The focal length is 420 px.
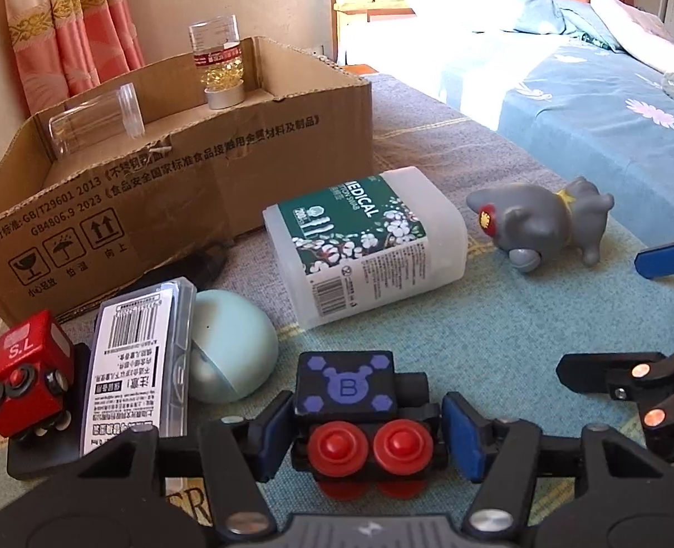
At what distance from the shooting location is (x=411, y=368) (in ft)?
0.57

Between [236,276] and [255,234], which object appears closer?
[236,276]

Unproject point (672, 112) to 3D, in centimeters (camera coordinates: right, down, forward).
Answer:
(79.1, -41.3, 70.0)

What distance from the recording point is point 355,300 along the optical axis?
0.590ft

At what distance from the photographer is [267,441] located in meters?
0.10

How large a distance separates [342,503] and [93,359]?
125 millimetres

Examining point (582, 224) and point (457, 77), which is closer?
point (582, 224)

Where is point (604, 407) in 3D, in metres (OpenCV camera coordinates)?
(0.117, 0.057, 0.148)

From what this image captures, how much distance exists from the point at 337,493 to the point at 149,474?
76 mm

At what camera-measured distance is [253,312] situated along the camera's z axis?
0.578 feet

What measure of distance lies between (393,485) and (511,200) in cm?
14.6

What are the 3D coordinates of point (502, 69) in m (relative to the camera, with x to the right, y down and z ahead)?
(0.369, -0.480, 0.821)

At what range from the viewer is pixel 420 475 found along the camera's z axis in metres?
0.12

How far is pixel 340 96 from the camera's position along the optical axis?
21.1 cm

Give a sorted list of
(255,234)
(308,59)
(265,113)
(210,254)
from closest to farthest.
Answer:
(265,113), (210,254), (255,234), (308,59)

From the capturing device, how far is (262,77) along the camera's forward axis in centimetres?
40.7

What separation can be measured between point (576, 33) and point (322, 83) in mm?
1555

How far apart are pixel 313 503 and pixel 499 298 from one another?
0.436 ft

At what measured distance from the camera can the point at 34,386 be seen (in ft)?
0.44

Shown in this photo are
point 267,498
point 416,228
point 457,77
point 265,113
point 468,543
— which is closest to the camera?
point 468,543

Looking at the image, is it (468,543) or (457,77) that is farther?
(457,77)

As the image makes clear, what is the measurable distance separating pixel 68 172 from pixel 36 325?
229mm

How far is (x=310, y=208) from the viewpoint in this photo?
0.632 feet
